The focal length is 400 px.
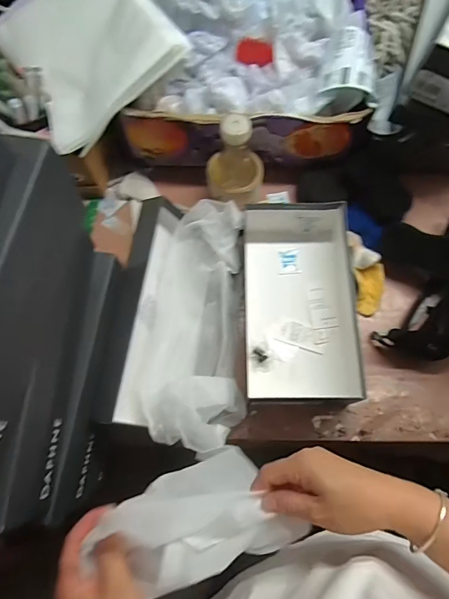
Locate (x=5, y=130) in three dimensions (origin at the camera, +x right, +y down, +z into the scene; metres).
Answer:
(-0.361, -0.279, 0.662)

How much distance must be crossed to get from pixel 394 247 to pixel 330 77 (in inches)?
11.14

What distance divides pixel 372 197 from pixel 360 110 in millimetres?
137

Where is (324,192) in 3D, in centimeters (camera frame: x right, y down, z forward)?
(17.2, -18.5, 69.2)

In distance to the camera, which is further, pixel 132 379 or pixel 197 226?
pixel 197 226

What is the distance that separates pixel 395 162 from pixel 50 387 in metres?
0.587

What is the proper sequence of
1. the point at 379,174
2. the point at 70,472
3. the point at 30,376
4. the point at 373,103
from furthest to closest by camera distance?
the point at 379,174 → the point at 373,103 → the point at 70,472 → the point at 30,376

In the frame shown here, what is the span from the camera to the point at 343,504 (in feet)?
1.093

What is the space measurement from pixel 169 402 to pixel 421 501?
29.7cm

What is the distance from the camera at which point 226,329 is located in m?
0.598

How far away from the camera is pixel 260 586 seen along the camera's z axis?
1.247ft

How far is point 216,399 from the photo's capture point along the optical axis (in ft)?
1.754

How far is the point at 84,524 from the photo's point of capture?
1.181 ft

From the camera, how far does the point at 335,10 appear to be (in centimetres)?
64.3

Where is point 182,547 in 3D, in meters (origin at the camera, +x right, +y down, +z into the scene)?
(-0.035, 0.206, 0.333)

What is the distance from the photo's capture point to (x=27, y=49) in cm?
70.9

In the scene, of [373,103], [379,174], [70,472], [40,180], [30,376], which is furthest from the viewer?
[379,174]

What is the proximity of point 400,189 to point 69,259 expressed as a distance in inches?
20.68

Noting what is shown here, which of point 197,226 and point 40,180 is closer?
point 40,180

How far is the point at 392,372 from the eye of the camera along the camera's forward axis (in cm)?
61.2

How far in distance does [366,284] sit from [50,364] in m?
0.488

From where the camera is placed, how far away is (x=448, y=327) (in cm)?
60.3

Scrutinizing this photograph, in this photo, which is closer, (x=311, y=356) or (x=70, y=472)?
(x=70, y=472)
